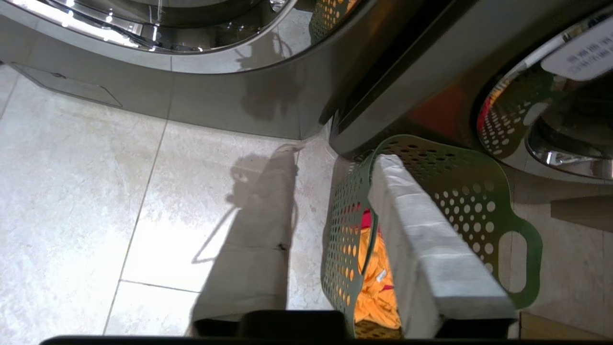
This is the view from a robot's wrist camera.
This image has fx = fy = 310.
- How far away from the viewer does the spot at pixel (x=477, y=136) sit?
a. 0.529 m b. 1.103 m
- a
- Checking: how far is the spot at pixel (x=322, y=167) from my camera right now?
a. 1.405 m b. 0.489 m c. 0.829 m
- c
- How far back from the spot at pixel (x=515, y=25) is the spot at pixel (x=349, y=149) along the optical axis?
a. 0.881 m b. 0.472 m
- b
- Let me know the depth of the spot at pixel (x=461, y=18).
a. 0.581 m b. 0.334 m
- b
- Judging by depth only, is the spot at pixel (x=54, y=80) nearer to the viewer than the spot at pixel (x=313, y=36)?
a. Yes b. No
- b
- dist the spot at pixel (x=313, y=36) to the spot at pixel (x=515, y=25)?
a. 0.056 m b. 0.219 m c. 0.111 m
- b
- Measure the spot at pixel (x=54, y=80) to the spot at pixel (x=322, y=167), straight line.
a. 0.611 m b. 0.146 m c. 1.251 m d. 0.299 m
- a
